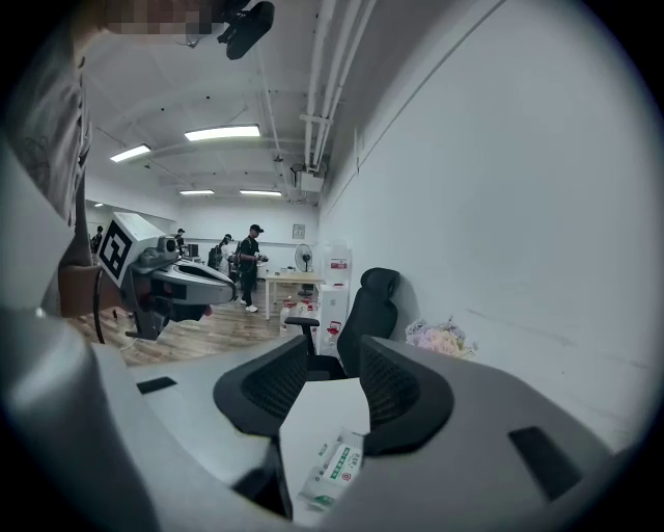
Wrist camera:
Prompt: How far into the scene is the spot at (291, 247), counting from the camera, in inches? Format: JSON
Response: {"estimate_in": 194.5}

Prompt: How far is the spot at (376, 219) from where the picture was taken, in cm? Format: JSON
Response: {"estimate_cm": 113.0}

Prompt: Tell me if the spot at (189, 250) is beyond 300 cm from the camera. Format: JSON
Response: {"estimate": true}

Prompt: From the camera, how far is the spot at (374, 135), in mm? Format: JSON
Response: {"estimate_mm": 1117}

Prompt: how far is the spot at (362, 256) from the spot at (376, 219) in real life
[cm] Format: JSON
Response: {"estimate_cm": 36.3}

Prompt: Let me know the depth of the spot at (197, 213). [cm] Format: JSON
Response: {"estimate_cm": 443.5}

